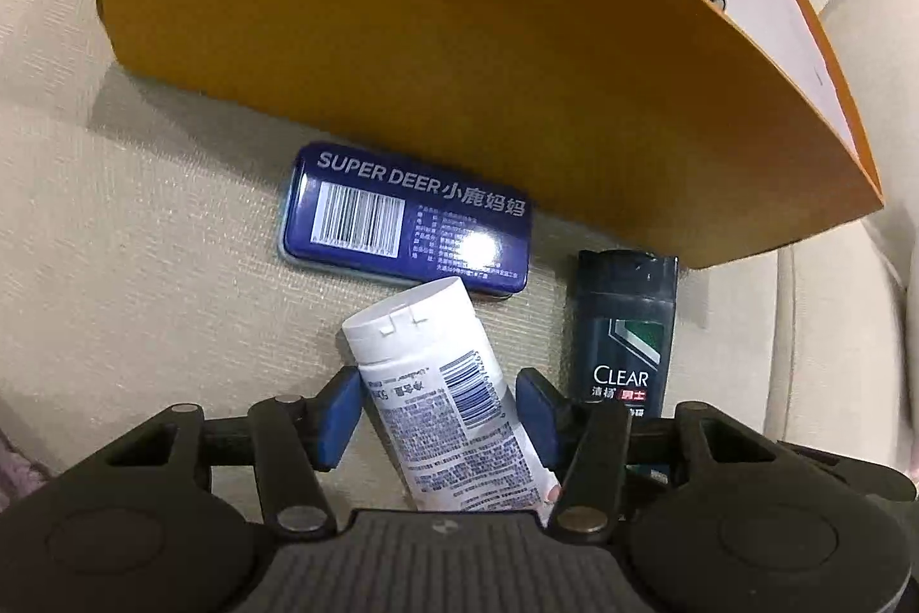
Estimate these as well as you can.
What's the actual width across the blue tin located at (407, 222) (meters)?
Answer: 0.044m.
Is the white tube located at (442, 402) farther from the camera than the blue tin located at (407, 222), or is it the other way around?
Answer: The blue tin.
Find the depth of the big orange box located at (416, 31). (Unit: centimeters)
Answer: 10.6cm.
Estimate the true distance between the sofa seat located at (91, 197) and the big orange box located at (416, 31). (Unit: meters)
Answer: 0.113m.
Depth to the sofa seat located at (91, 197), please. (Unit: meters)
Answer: 0.118m.
